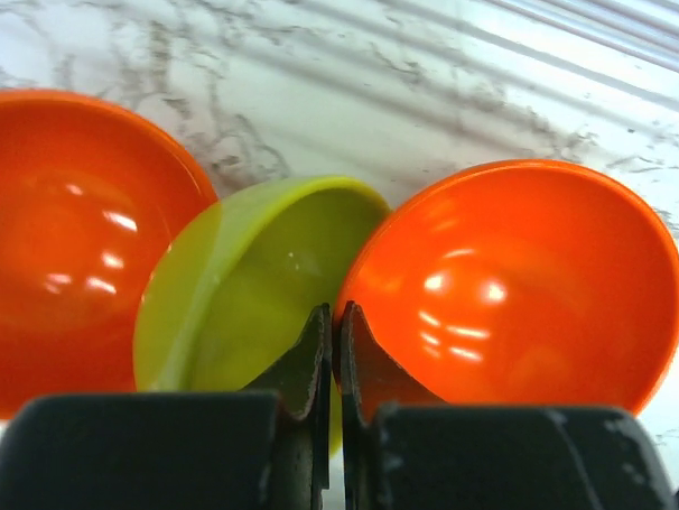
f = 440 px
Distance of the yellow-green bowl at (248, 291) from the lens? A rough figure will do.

166 mm.

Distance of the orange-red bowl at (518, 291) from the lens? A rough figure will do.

165 mm.

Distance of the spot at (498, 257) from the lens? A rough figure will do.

162 mm.

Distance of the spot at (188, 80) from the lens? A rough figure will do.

184 mm.

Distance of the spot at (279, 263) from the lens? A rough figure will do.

168 mm.

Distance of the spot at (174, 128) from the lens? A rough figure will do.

190 mm.

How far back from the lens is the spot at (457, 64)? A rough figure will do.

170 mm.

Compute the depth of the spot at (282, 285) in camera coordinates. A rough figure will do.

170 mm.

